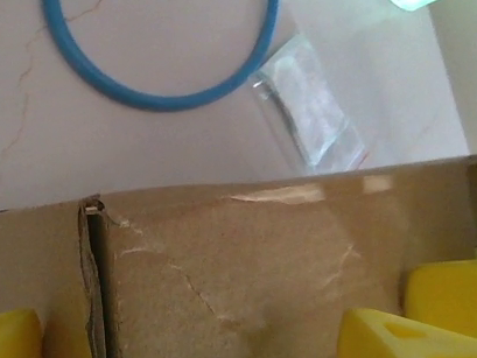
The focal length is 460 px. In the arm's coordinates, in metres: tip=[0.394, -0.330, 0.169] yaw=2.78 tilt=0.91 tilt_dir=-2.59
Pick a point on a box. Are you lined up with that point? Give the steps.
Box: at (243, 279)
Spot straight below the gripper: (191, 333)
Error right in the image ≈ 0.009 m
Error up in the image ≈ 0.011 m
Image right, in the arm's axes = (cos(yaw), sin(yaw)) = (cos(2.78), sin(2.78)) = (-0.935, 0.354)
Image up, in the arm's axes = (-sin(yaw), cos(yaw)) = (-0.354, -0.935)
Move = error right · image right + error up · image up = 0.009 · (-0.935, 0.354) + 0.011 · (-0.354, -0.935) = (-0.012, -0.007) m
Target = tip + move = (0.394, -0.330) + (-0.012, -0.007) = (0.382, -0.337) m
Distance to move = √((-0.012)² + (-0.007)²) = 0.014 m
Lined up (within 0.02 m)? 0.014 < 0.02, so yes
